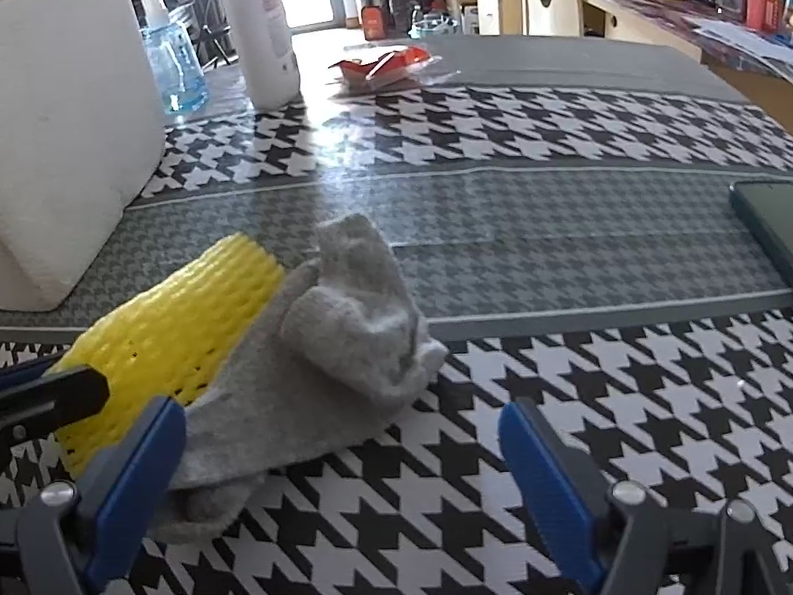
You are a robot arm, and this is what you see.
Q1. Planning a pinch grasp: is the crumpled grey sock narrower than the 97 mm finger gap?
A1. yes

Q2. Depth of the crumpled grey sock from the viewer? In mm, please. Reply in plain English.
A2. The depth of the crumpled grey sock is 122 mm.

